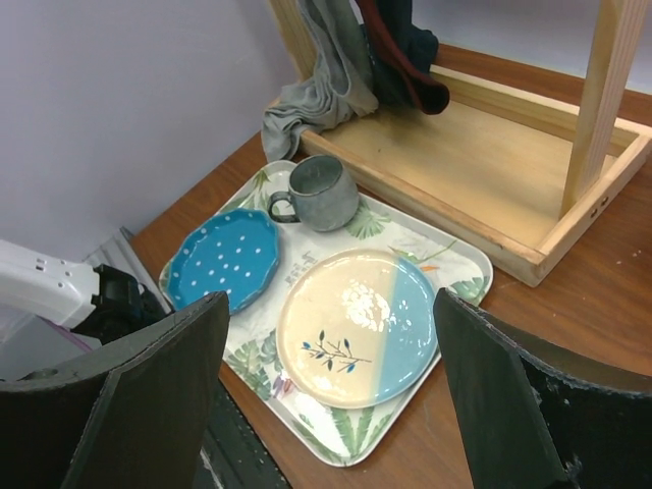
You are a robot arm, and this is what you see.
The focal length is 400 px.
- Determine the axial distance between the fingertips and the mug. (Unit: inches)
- 12.3 inches.
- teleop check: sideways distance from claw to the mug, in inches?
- 0.6 inches to the left.
